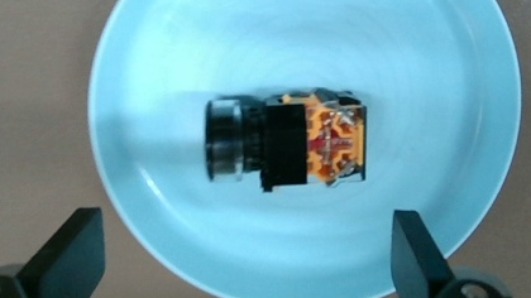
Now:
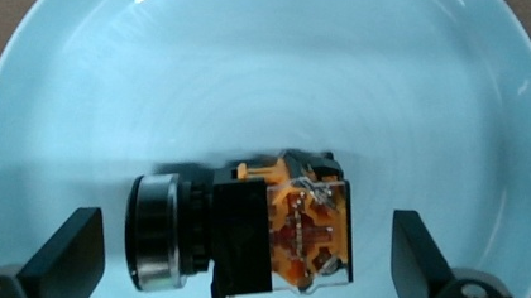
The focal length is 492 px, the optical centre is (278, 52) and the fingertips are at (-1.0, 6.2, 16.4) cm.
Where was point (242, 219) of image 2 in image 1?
[287, 132]
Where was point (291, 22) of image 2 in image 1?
out of view
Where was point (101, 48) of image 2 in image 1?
[181, 5]
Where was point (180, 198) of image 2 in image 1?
[243, 117]
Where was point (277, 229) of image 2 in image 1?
[312, 138]
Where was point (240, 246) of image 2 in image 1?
[285, 151]
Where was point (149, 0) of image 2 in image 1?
out of view
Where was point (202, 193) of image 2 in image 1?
[258, 114]
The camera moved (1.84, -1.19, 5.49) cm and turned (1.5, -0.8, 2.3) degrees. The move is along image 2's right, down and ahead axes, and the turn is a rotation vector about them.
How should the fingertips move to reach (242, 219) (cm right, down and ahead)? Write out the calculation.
In image 1: (287, 132)
Lens distortion: small
With the camera's turn undone = (287, 132) rotated by (-1.5, 0.8, -2.3) degrees = (297, 145)
Disparity in y = 145 - 219 = -74 px
Pixels from centre = 145 - 52 = 93 px
Depth = (focal length * move down - pixels from centre * move ahead) / disparity = (492 * (-1.19) - 93 * 5.49) / (-74) = (-585.48 - 510.57) / (-74) = -1096.05 / (-74) = 14.8 cm
Right of the camera = (x - centre x) * depth / focal length = (242 - 278) * 14.8 / 492 = -1.1 cm
Down from the camera = (y - centre y) * depth / focal length = (219 - 52) * 14.8 / 492 = 5.0 cm
From the fingertips = (right, down, depth) - fingertips = (-1.1, 5.0, 14.8) - (-1.0, 6.2, 16.4) = (-0.1, -1.2, -1.6) cm
Between the fingers? maybe
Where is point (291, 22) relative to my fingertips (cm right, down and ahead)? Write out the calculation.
In image 1: out of view, so can't triangulate
Depth ≈ 16.0 cm
Right of the camera = (x - centre x) * depth / focal length = (291 - 278) * 16.0 / 492 = 0.4 cm
Down from the camera = (y - centre y) * depth / focal length = (22 - 52) * 16.0 / 492 = -1.0 cm
From the fingertips = (right, down, depth) - fingertips = (0.4, -1.0, 16.0) - (-1.0, 6.2, 16.4) = (1.4, -7.2, -0.4) cm
Between the fingers? no
